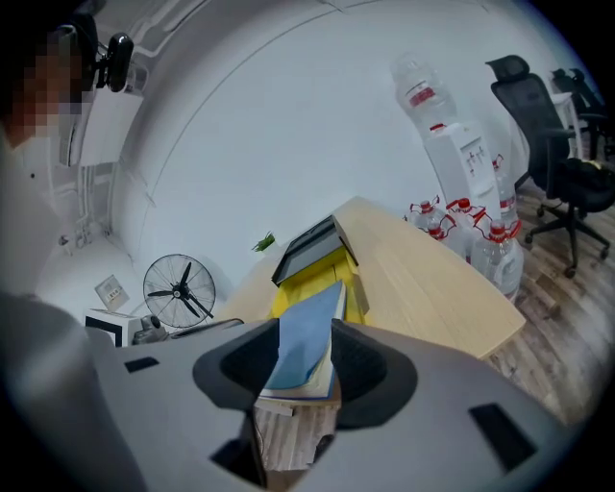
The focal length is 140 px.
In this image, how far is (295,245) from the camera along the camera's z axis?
49.2cm

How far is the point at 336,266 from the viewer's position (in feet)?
1.134

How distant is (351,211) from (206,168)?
3.799 feet

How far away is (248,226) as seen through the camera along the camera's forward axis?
3.656 ft

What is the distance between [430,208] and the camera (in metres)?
0.712

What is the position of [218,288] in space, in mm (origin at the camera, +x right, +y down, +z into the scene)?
(-1004, 448, 1477)

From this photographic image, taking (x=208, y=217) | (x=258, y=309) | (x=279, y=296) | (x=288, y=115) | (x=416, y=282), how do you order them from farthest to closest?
(x=208, y=217) → (x=288, y=115) → (x=258, y=309) → (x=279, y=296) → (x=416, y=282)

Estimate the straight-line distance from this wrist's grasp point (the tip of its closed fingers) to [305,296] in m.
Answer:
0.232

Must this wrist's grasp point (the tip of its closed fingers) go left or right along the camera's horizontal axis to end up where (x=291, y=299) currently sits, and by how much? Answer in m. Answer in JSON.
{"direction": "left", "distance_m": 0.031}

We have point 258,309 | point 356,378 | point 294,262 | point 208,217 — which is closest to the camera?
point 356,378

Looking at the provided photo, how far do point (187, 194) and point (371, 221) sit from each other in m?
1.478

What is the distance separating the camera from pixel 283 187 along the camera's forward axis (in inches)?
37.58

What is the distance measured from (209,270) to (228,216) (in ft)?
2.273

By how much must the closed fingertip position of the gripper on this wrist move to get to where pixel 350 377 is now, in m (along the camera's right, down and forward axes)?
(0.033, 0.024, -0.038)

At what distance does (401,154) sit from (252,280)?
123.7cm

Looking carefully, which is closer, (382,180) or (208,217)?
(382,180)

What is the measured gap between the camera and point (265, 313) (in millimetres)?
391

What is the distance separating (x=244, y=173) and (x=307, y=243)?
33.46 inches

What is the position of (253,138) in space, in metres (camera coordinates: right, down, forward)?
(-0.369, -0.763, 0.825)

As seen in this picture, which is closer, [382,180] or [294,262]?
[294,262]

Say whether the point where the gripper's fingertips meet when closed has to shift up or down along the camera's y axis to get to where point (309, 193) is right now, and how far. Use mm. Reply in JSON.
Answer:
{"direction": "up", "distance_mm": 434}

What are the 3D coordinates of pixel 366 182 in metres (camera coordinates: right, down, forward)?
(0.394, -0.445, 0.867)

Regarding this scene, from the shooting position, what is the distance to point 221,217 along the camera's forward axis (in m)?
1.110

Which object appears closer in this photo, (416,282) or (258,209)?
(416,282)

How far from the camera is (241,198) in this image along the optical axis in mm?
1021

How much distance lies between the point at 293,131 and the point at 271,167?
28.4 cm

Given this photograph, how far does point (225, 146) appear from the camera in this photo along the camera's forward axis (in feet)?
2.817
